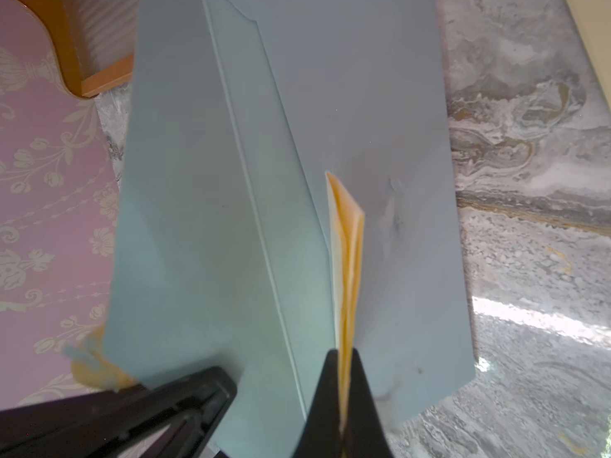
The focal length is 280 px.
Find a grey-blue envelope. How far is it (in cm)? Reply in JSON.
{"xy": [284, 156], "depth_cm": 11.1}
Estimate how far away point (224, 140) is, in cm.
10.1
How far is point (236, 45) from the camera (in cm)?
10.1
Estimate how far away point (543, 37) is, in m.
0.130
